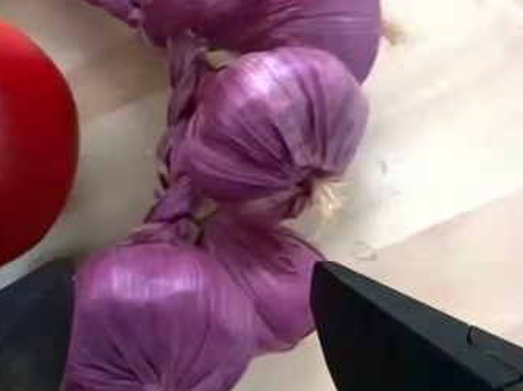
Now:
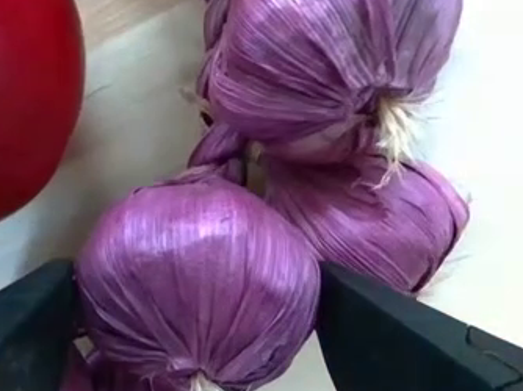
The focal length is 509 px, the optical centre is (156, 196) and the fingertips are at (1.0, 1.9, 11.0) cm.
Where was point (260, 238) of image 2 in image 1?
[218, 292]
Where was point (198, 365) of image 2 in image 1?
out of view
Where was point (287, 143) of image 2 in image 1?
[244, 202]
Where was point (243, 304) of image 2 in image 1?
[205, 343]
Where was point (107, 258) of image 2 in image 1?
[96, 304]
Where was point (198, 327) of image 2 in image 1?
[169, 362]
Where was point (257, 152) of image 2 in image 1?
[203, 214]
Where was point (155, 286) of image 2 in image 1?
[138, 330]
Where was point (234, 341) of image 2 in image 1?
[196, 372]
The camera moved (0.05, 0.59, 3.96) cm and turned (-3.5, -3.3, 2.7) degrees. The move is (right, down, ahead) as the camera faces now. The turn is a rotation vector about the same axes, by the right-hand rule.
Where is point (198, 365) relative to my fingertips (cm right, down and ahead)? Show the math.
Same point in image 1: out of view, so can't triangulate
Depth ≈ 9.4 cm
Right of the camera = (x − centre x) × depth ÷ focal length = (198 − 156) × 9.4 ÷ 509 = 0.8 cm
Down from the camera = (y − centre y) × depth ÷ focal length = (365 − 196) × 9.4 ÷ 509 = 3.1 cm
Offset = (right, down, depth) − fingertips = (0.8, 3.1, 9.4) − (1.0, 1.9, 11.0) = (-0.2, 1.2, -1.6) cm
Between the fingers? yes
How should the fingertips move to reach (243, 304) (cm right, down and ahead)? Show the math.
Same point in image 1: (205, 343)
Lens distortion: small
With the camera's turn undone = (205, 343) rotated by (3.5, 3.3, -2.7) degrees = (240, 308)
Parallax in y = 308 − 304 = 4 px, too small to triangulate
Depth ≈ 9.2 cm
Right of the camera = (x − centre x) × depth ÷ focal length = (243 − 156) × 9.2 ÷ 509 = 1.6 cm
Down from the camera = (y − centre y) × depth ÷ focal length = (304 − 196) × 9.2 ÷ 509 = 2.0 cm
Offset = (right, down, depth) − fingertips = (1.6, 2.0, 9.2) − (1.0, 1.9, 11.0) = (0.6, 0.1, -1.8) cm
Between the fingers? yes
